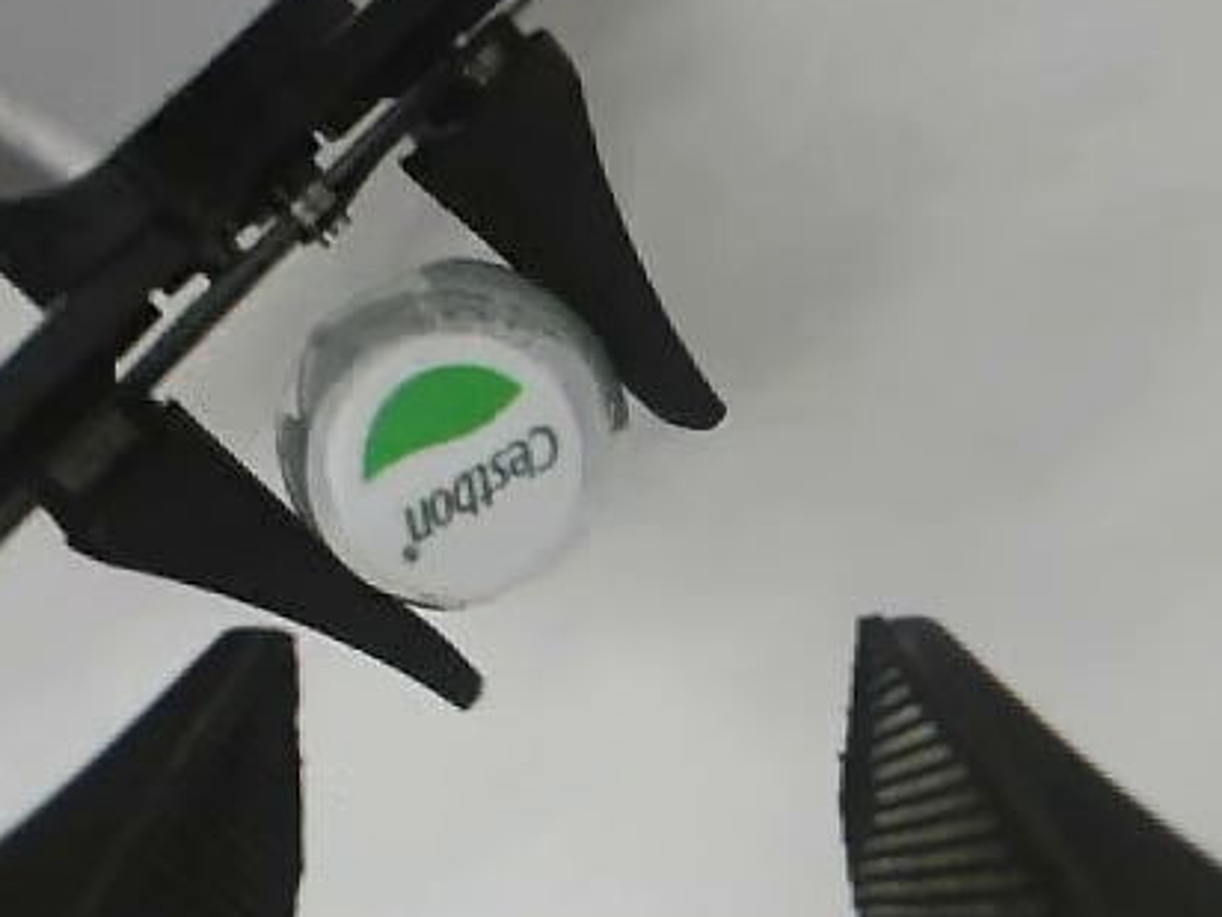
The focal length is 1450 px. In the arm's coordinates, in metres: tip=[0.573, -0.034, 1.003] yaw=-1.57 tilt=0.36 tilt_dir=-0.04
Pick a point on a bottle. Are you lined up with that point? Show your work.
Bottle: pixel (455, 416)
Where the gripper would land: (549, 464)
Error right in the image ≈ -0.013 m
Error up in the image ≈ 0.023 m
Image right, in the arm's axes = (cos(yaw), sin(yaw)) = (cos(-1.57), sin(-1.57)) = (0.001, -1.000)
Image up, in the arm's axes = (-sin(yaw), cos(yaw)) = (1.000, 0.001)
Move = error right * image right + error up * image up = -0.013 * (0.001, -1.000) + 0.023 * (1.000, 0.001) = (0.023, 0.013) m
New position = tip + move = (0.573, -0.034) + (0.023, 0.013) = (0.596, -0.021) m
Length of the move = sqrt(0.023^2 + 0.013^2) = 0.026 m
Lined up (within 0.02 m)? 0.026 >= 0.02, so no
